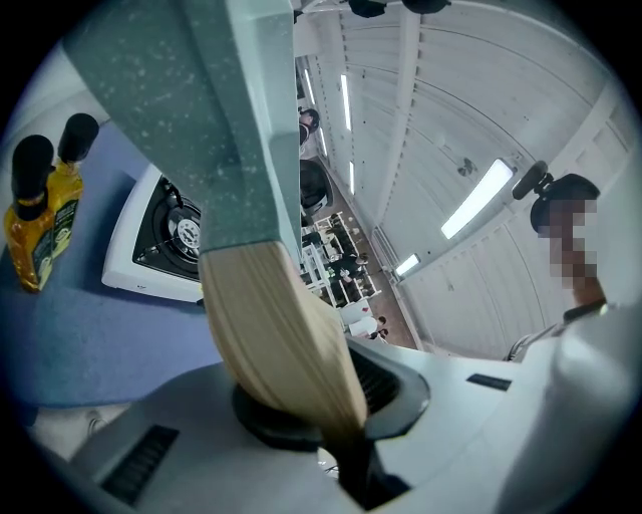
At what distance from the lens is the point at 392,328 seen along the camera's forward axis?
3.698 meters

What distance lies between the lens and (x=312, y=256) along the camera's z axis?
3014 millimetres

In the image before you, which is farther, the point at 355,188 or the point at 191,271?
the point at 355,188

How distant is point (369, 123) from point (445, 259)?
304.9 cm

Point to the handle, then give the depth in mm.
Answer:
[281,331], 52 mm

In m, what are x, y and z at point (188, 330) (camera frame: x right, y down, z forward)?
(-0.282, 0.150, 0.238)

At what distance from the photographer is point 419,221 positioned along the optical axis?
2.581 metres

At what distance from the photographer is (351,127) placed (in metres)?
2.651

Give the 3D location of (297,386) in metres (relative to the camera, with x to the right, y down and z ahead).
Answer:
(-0.010, 0.049, 0.048)

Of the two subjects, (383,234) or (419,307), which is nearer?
(419,307)

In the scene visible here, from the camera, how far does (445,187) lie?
5.442ft

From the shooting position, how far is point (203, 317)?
0.291 metres

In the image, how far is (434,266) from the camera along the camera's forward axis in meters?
2.368

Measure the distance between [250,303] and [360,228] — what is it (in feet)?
15.369

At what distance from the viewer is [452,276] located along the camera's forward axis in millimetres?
2113

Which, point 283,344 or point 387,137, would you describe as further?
point 387,137

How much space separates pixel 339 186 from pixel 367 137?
1.879 meters

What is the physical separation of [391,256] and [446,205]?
2279 millimetres

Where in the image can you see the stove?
[166, 236]
